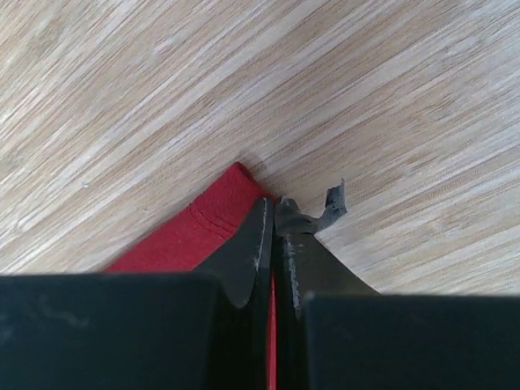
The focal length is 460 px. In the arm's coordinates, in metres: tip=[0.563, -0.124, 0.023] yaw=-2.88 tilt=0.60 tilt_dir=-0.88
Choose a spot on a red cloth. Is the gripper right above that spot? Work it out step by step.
Red cloth: at (205, 225)
Going straight down, the gripper lands at: (277, 205)
Error right in the image ~ -0.025 m
Error up in the image ~ -0.010 m
Image right, in the arm's axes = (cos(yaw), sin(yaw)) = (cos(-2.88), sin(-2.88)) = (-0.966, -0.259)
Image up, in the arm's axes = (-sin(yaw), cos(yaw)) = (0.259, -0.966)
Move = error right * image right + error up * image up = -0.025 * (-0.966, -0.259) + (-0.010) * (0.259, -0.966) = (0.022, 0.016) m
Target = tip + move = (0.563, -0.124) + (0.022, 0.016) = (0.585, -0.108) m
Length of the move = sqrt(0.022**2 + 0.016**2) = 0.027 m
Lined up (within 0.02 m)? 0.027 >= 0.02, so no
